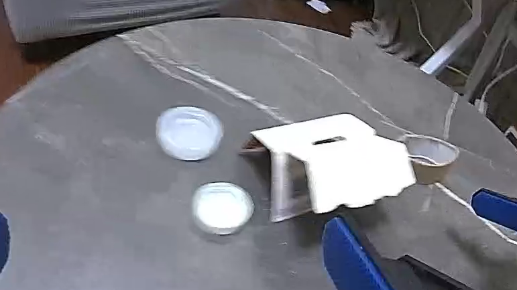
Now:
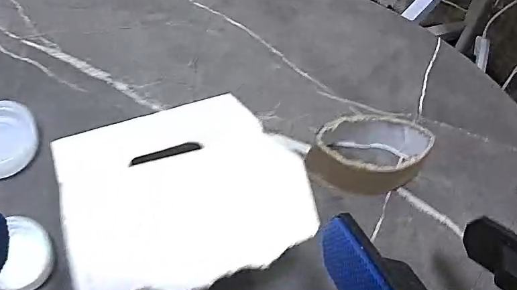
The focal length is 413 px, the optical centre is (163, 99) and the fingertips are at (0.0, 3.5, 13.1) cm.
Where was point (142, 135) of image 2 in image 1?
[308, 131]
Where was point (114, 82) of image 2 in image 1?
[256, 103]
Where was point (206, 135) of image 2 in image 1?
[346, 133]
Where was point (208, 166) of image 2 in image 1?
[358, 146]
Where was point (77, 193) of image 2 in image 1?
[295, 156]
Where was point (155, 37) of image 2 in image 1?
[276, 76]
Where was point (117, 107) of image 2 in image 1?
[263, 119]
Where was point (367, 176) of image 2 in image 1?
[422, 168]
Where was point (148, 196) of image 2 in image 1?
[330, 163]
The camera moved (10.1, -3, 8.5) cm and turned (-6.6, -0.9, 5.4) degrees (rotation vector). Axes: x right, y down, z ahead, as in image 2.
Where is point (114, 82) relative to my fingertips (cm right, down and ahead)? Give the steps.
Same point in image 1: (256, 103)
Lens distortion: small
With the camera's turn undone = (256, 103) rotated by (6.6, 0.9, -5.4) degrees = (261, 46)
Shift in x = 261 - 114 = 147 px
Pixels from centre = 261 - 163 = 98 px
Depth = (focal length * move right - pixels from centre * move ahead) / shift = (413 * 10.1 - 98 * 8.5) / 147 = (4171.3 - 833) / 147 = 3338.3 / 147 = 22.7 cm
Right of the camera = (x - centre x) * depth / focal length = (114 - 163) * 22.7 / 413 = -2.7 cm
Down from the camera = (y - centre y) * depth / focal length = (82 - 99) * 22.7 / 413 = -0.9 cm
Offset = (right, down, depth) - fingertips = (-2.7, -0.9, 22.7) - (0.0, 3.5, 13.1) = (-2.7, -4.4, 9.6) cm
Between the fingers? no
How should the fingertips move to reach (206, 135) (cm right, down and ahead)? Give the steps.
Same point in image 1: (346, 133)
Lens distortion: too large to triangulate
Estimated depth: about 14.7 cm
Right of the camera = (x - centre x) * depth / focal length = (206 - 163) * 14.7 / 413 = 1.5 cm
Down from the camera = (y - centre y) * depth / focal length = (135 - 99) * 14.7 / 413 = 1.3 cm
Offset = (right, down, depth) - fingertips = (1.5, 1.3, 14.7) - (0.0, 3.5, 13.1) = (1.5, -2.2, 1.6) cm
Between the fingers? no
